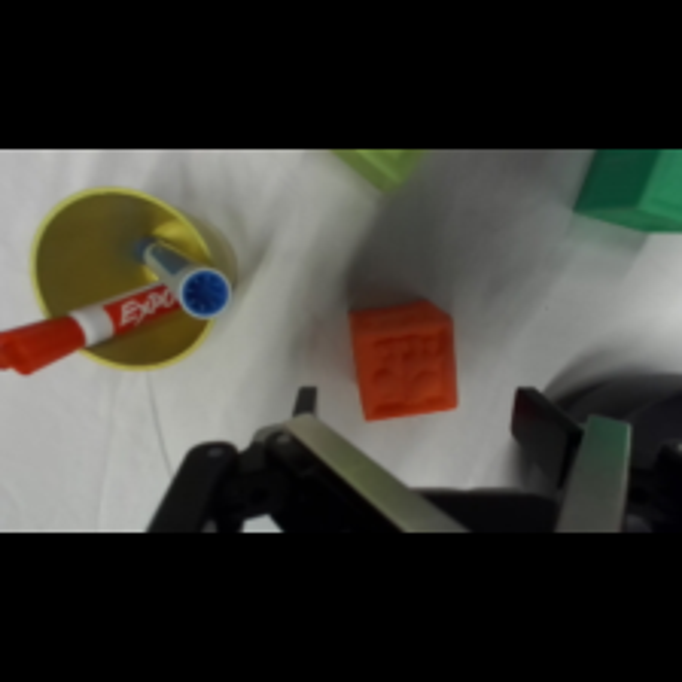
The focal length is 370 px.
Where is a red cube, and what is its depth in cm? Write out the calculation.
Pixel: (403, 360)
Edges: (397, 305), (413, 414)
Apparent size = √((413 − 397)² + (414 − 305)²) = 110 px
True size ≈ 6.8 cm
Depth = focal length × true size / apparent size = 370 × 6.8 / 110 = 22.9 cm
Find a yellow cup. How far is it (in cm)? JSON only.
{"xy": [129, 278], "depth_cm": 22.1}
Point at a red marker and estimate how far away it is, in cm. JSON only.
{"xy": [95, 324], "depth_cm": 16.3}
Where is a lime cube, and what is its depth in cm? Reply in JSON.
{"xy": [382, 165], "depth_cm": 17.8}
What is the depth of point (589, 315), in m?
0.257
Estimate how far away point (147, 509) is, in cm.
29.1
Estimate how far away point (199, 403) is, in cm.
26.5
